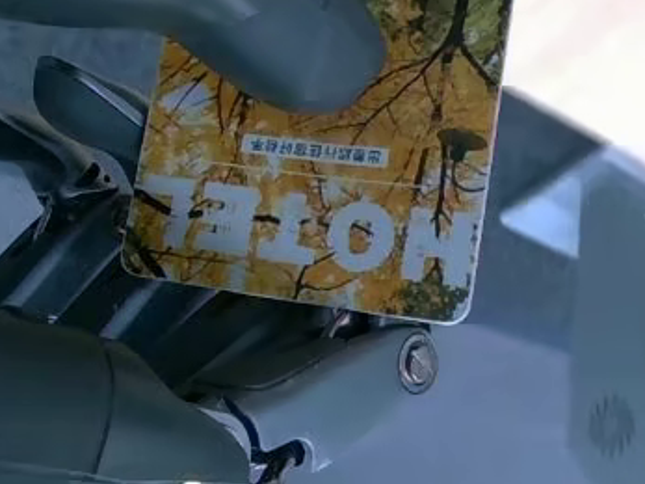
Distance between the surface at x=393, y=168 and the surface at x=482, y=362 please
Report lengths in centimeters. Just about 214.5 centimeters.
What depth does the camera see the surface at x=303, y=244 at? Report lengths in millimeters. Somewhere near 126 millimeters.
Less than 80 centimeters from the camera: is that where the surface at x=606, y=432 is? No.
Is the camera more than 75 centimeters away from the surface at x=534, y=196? Yes.
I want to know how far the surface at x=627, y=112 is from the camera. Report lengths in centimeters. Roughly 34.7 centimeters.
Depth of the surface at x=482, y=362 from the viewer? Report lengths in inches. 86.5 inches, roughly.
